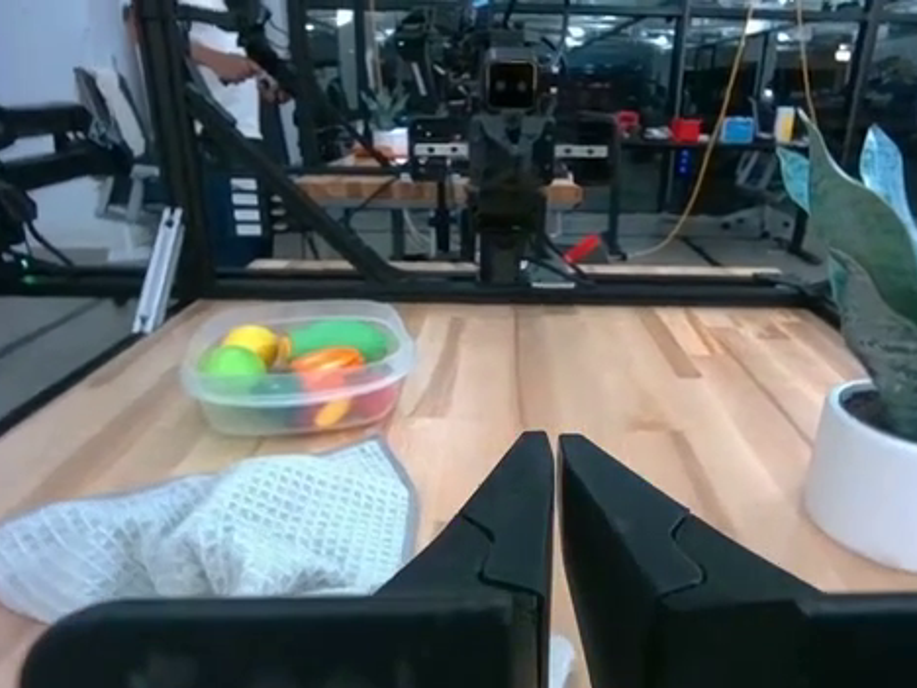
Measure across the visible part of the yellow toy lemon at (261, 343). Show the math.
True size ≈ 4.0 cm
Endpoints: (231, 331), (278, 351)
Size in pixels = √((278 − 231)² + (351 − 331)²) = 51 px
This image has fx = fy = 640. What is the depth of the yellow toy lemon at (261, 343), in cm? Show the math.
Distance from the camera = focal length × true size / size in pixels = 640 × 4.0 / 51 = 50.2 cm
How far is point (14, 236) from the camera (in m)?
0.75
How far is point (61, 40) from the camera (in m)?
3.43
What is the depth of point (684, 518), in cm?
7.5
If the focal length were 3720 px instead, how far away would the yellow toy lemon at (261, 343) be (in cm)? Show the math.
Distance from the camera = focal length × true size / size in pixels = 3720 × 4.0 / 51 = 291.8 cm
